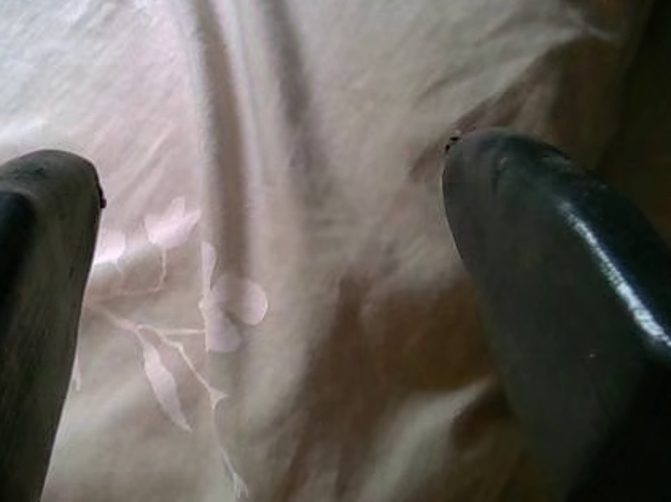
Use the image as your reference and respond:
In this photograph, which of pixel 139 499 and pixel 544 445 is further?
pixel 139 499

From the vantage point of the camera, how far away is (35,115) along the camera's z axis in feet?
0.91

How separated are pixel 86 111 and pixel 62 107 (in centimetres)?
1.4

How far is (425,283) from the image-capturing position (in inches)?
8.19

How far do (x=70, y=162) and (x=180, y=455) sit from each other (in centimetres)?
11.8

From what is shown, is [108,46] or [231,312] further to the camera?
[108,46]

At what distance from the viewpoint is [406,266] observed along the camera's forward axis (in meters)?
0.21

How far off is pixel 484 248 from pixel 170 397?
13.2 cm

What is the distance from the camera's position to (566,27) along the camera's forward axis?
26.2cm

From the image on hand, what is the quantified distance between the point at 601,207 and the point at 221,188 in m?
0.18

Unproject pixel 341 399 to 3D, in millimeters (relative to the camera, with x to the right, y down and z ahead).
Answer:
(1, 43, 187)

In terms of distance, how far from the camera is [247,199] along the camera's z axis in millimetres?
226

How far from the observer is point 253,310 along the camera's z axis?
20.0 cm

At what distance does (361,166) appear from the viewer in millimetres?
229

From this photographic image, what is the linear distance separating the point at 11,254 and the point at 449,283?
0.537 ft

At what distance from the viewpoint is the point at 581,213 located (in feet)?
0.23

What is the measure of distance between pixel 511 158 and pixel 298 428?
11.8 cm

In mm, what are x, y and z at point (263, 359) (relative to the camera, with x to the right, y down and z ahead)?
(-22, 32, 190)

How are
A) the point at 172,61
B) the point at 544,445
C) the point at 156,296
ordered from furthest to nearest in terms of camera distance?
the point at 172,61, the point at 156,296, the point at 544,445

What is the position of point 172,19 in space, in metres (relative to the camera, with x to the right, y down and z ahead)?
(-0.077, -0.110, 0.297)

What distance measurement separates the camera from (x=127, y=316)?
212 mm

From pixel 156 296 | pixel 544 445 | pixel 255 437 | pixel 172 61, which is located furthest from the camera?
pixel 172 61

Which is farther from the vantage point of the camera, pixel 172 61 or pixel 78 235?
pixel 172 61
